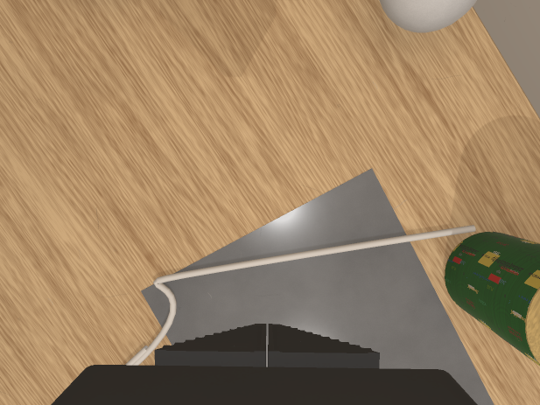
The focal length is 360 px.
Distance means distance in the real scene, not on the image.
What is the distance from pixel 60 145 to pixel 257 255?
7.73 inches

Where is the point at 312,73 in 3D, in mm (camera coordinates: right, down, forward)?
(36, -109, 302)

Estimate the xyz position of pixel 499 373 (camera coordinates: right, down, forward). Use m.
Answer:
(0.204, 0.152, 0.321)

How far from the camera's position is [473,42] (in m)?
0.30

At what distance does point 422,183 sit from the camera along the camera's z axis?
1.011 feet

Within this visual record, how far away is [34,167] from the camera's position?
1.026ft

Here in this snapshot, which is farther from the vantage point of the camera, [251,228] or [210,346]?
[251,228]

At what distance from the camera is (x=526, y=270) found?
8.84 inches

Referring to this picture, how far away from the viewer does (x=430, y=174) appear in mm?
307

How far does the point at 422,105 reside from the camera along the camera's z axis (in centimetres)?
30.2

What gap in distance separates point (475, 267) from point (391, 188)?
8.7 centimetres

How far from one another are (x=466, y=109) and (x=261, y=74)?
0.17 meters

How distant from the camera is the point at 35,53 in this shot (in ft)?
1.00

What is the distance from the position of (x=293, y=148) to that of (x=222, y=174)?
65mm

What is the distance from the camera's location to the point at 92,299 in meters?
0.32

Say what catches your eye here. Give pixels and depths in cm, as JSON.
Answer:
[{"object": "can", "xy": [503, 288], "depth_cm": 23.3}]

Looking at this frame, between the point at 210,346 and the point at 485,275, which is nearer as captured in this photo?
the point at 210,346

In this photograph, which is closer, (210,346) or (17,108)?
(210,346)
